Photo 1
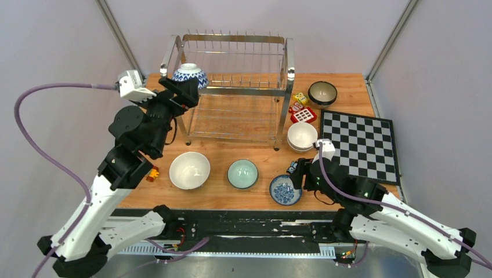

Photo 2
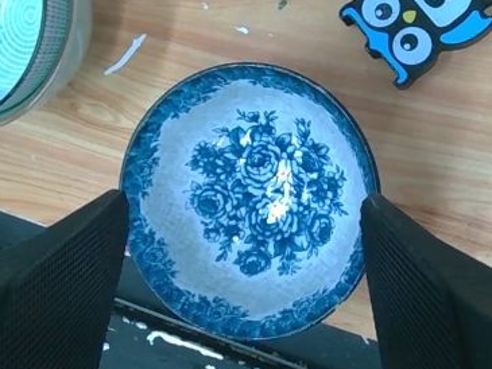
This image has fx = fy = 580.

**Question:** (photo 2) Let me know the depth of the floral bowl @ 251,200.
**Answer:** around 29.9 cm

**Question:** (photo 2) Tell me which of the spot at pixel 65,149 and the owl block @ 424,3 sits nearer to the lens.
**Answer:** the owl block @ 424,3

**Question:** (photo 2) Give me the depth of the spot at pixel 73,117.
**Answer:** around 34.3 cm

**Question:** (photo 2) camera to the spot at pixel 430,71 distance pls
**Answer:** around 27.5 cm

